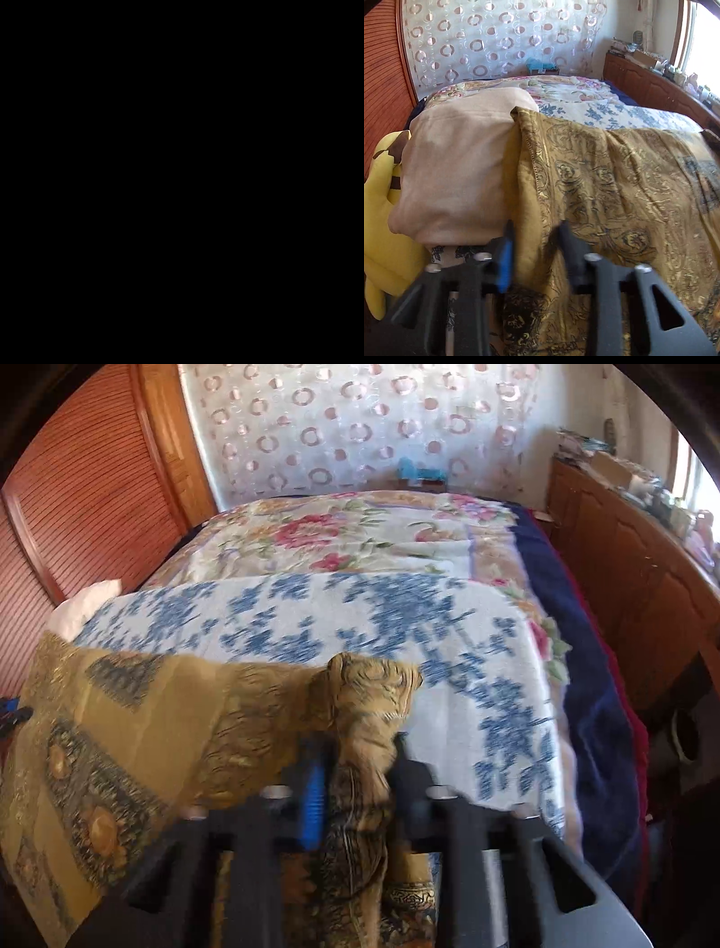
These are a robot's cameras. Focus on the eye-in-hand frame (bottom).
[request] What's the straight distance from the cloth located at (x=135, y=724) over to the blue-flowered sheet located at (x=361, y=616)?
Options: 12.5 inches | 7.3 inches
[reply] 7.3 inches
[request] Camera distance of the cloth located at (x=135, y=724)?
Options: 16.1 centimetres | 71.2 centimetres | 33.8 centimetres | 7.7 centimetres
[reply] 16.1 centimetres
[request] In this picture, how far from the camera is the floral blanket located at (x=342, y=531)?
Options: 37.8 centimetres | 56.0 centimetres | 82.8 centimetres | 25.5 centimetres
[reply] 82.8 centimetres
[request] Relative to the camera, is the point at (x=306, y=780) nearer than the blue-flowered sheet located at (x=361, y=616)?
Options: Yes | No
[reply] Yes
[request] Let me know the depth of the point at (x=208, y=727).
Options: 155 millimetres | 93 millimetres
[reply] 155 millimetres
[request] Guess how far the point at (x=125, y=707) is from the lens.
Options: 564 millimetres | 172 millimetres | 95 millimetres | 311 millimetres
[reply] 172 millimetres
